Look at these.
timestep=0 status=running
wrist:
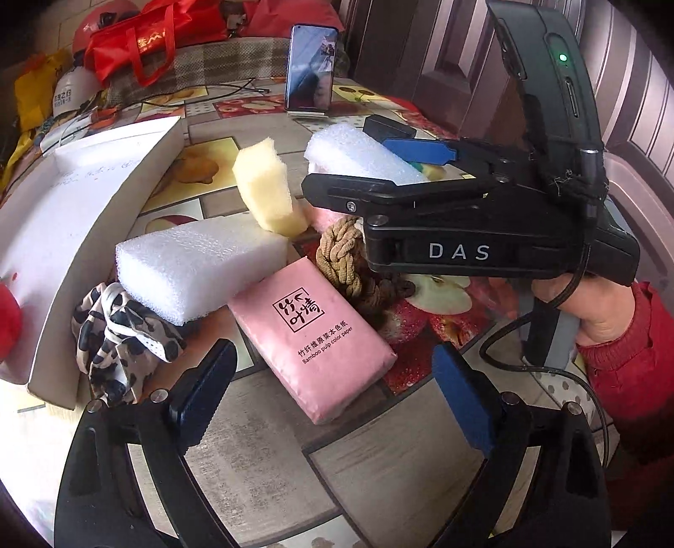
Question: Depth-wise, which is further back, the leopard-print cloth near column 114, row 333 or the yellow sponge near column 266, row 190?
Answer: The yellow sponge.

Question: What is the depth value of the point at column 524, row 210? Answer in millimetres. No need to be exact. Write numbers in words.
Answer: Seventy-four millimetres.

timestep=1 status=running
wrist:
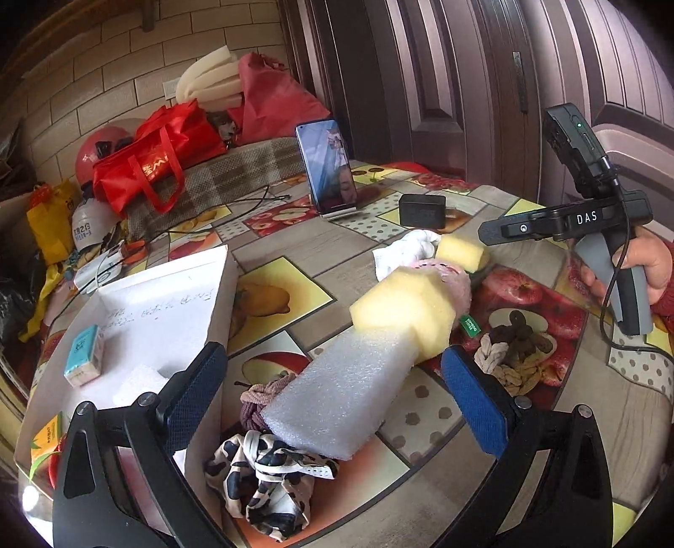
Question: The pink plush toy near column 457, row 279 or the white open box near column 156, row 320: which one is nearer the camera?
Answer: The pink plush toy.

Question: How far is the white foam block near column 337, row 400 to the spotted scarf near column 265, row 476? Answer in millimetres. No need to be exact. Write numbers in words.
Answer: Fifty-two millimetres.

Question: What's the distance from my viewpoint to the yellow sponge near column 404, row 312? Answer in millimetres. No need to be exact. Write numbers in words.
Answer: One hundred forty-four millimetres.

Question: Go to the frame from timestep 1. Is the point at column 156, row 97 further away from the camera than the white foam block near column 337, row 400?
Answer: Yep.

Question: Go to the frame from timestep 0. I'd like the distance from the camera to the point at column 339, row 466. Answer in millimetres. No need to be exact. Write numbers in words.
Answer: Ninety-nine millimetres.

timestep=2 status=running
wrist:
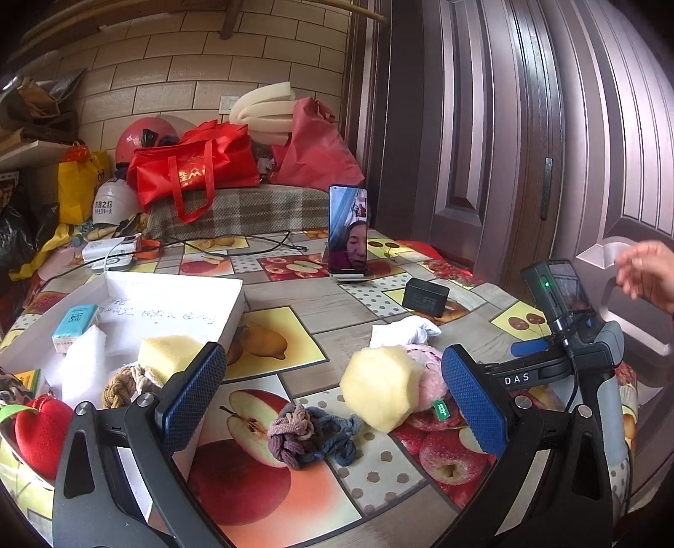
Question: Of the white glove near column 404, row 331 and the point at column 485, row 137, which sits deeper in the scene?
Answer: The point at column 485, row 137.

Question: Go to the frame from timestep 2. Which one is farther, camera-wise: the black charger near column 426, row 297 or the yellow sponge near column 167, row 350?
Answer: The black charger.

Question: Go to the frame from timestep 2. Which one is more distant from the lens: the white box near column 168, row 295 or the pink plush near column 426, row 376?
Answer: The white box.

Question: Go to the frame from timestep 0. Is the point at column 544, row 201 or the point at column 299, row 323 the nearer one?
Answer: The point at column 544, row 201.

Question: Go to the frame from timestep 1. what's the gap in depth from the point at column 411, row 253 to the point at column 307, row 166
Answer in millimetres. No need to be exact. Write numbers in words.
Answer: One hundred sixty-one millimetres.

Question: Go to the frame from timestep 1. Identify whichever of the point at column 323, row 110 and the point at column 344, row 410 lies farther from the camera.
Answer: The point at column 323, row 110.

